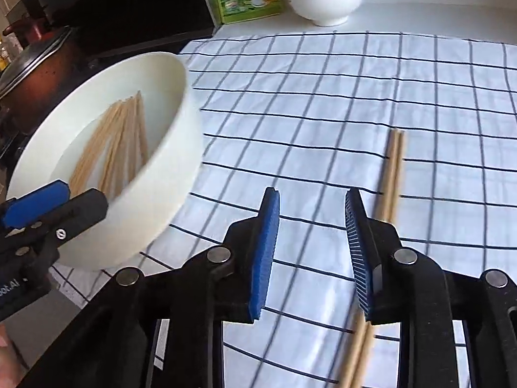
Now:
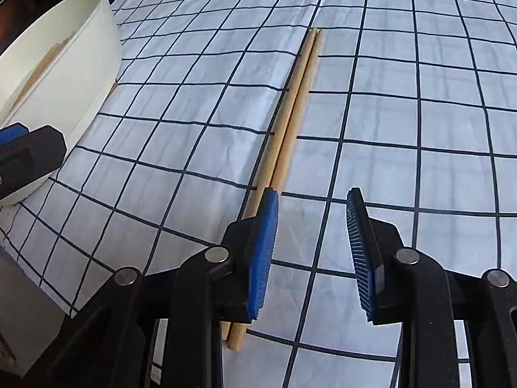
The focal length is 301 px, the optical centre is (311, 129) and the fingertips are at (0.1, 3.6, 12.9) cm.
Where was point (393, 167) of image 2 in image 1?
[467, 263]
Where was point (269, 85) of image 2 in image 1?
[364, 188]
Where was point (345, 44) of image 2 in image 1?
[424, 147]
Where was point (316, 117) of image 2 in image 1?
[407, 220]
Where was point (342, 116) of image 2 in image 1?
[428, 221]
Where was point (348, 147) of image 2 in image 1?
[433, 247]
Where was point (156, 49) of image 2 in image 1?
[239, 129]
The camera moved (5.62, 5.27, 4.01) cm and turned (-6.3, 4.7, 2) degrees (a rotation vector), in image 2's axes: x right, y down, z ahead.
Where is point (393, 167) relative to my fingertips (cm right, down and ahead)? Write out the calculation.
In image 1: (467, 263)
Lens distortion: too large to triangulate
Estimated depth ≈ 16.3 cm
Right of the camera ≈ 4.6 cm
Down from the camera ≈ 2.1 cm
Offset = (right, down, depth) − fingertips = (4.6, 2.1, 16.3) − (0.1, 3.6, 12.9) = (4.5, -1.5, 3.4) cm
If I closed now, would that point be between the fingertips? no
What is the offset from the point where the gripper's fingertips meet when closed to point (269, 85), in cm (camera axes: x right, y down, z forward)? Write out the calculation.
In image 1: (364, 188)
Lens distortion: small
Without the rotation = (364, 188) rotated by (6.3, -4.7, -2) degrees = (340, 152)
Disparity in x = 340 − 269 = 71 px
Pixels from centre = 340 − 311 = 29 px
Depth = (focal length × move right − pixels from centre × move ahead) / disparity = (301 × 5.62 − 29 × 4.01) / 71 = (1691.62 − 116.29) / 71 = 1575.33 / 71 = 22.2 cm
Right of the camera = (x − centre x) × depth / focal length = (269 − 311) × 22.2 / 301 = -3.1 cm
Down from the camera = (y − centre y) × depth / focal length = (85 − 129) × 22.2 / 301 = -3.2 cm
Offset = (right, down, depth) − fingertips = (-3.1, -3.2, 22.2) − (0.1, 3.6, 12.9) = (-3.2, -6.8, 9.3) cm
If I closed now, would that point be between the fingertips? no
